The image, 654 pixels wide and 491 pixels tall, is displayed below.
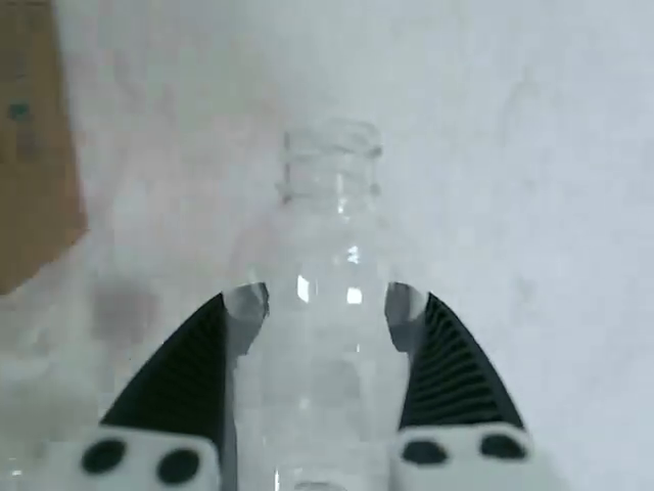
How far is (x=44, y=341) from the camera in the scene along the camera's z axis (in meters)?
0.206

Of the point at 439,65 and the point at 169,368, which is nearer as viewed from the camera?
the point at 169,368

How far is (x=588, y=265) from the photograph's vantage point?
0.184 m

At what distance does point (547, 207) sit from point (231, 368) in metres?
0.131

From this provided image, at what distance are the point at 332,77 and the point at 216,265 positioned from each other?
0.292ft

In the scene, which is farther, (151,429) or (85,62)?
(85,62)

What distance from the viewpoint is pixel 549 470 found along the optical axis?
7.4 centimetres

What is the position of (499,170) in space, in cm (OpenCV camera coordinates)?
(5.9, -2.7, 16.7)

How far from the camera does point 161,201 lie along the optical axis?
0.590 ft

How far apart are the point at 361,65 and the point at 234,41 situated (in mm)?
43

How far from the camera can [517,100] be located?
154 millimetres

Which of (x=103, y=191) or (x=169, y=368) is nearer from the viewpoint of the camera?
(x=169, y=368)

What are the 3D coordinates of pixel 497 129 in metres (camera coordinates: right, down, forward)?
(0.055, -0.040, 0.159)

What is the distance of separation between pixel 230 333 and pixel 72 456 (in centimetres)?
4.7

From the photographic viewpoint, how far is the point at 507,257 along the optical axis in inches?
7.27

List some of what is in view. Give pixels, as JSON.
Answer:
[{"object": "clear bottle", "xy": [330, 194]}]

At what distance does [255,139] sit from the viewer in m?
0.168

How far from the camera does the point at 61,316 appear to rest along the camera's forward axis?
7.92 inches
